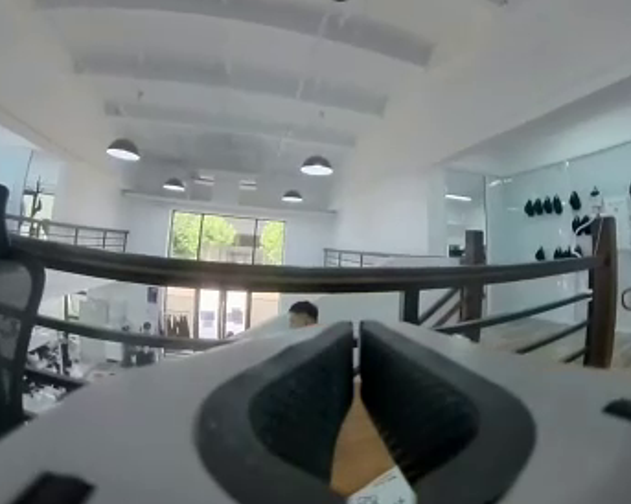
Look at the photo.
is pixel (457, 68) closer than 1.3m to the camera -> No
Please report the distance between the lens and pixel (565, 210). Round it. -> 3.0m
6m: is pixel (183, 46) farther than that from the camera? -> No
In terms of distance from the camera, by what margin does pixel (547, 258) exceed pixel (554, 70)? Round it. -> 1.9m
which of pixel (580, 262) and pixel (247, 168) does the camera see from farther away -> Pixel (247, 168)
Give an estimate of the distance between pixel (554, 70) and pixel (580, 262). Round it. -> 1.6m
